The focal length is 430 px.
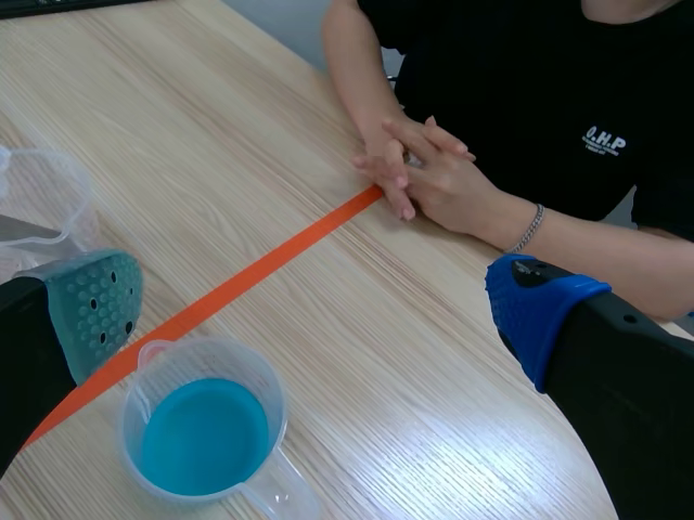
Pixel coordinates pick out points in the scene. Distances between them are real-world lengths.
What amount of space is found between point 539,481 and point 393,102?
44.6 centimetres

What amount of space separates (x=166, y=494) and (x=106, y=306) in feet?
0.624

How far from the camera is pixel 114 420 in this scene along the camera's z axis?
0.997 ft

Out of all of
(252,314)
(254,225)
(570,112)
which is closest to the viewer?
(252,314)

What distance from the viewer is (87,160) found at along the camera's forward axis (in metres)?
0.441

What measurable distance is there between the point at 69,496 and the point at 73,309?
26.9 centimetres

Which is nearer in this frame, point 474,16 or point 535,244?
point 535,244

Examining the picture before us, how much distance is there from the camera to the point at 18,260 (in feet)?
0.986

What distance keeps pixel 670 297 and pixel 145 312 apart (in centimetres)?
54.3

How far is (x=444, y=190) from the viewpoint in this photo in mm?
448

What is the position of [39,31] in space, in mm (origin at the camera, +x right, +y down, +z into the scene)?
(-411, -296, 548)

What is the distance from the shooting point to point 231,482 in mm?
273

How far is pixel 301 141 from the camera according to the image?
54.2 cm

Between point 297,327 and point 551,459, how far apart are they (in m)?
0.250

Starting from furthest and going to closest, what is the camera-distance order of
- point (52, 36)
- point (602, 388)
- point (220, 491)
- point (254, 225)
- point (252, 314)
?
point (52, 36), point (254, 225), point (252, 314), point (220, 491), point (602, 388)

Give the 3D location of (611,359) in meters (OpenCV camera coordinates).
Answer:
(0.045, 0.018, 0.074)

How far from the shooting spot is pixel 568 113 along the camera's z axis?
20.07 inches

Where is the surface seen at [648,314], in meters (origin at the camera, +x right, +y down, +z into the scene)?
(0.347, 0.067, 0.492)

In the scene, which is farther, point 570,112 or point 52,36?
point 52,36

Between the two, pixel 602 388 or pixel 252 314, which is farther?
pixel 252 314

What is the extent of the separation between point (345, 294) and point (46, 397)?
13.38 inches

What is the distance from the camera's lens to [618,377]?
7.3 centimetres

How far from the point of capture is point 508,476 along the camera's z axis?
0.347 meters
